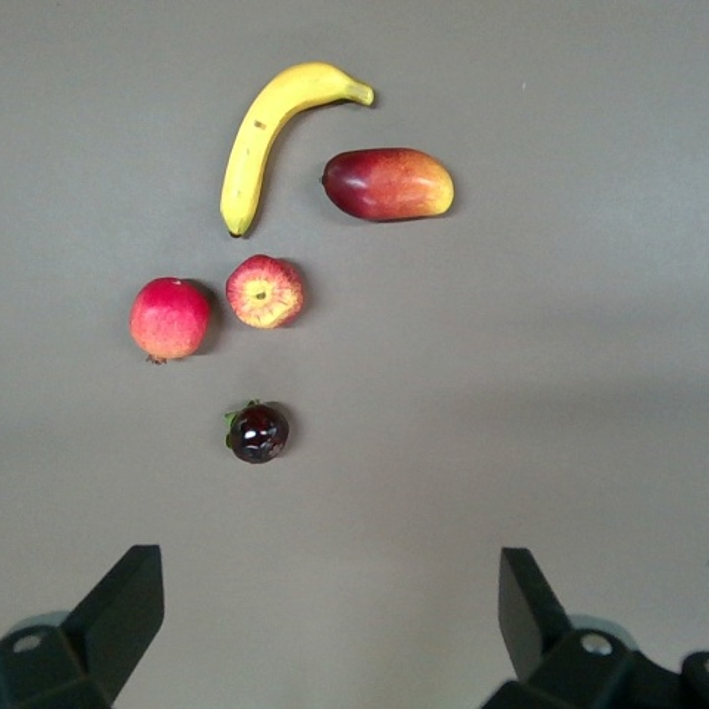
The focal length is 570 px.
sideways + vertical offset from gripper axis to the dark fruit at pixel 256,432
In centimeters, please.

left by 10.0cm, down by 4.4cm

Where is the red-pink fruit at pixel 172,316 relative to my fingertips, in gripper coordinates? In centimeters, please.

left by 17.3cm, up by 7.0cm, forward by 37.8cm

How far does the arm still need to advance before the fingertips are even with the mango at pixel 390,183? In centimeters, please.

around 36.9cm

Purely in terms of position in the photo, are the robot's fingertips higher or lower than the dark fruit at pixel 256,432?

lower

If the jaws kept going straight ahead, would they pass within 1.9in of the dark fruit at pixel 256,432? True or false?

false

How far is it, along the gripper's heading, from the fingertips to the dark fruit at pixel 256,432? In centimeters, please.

around 40.1cm

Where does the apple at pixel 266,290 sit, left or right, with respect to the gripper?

left

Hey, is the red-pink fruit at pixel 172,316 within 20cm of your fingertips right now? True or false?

false

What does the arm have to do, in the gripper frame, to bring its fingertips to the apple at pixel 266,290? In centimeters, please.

left by 8.3cm, up by 9.5cm, forward by 37.5cm

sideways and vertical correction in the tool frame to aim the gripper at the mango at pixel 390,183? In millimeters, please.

right by 31mm, up by 190mm

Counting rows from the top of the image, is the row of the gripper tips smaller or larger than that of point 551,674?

smaller

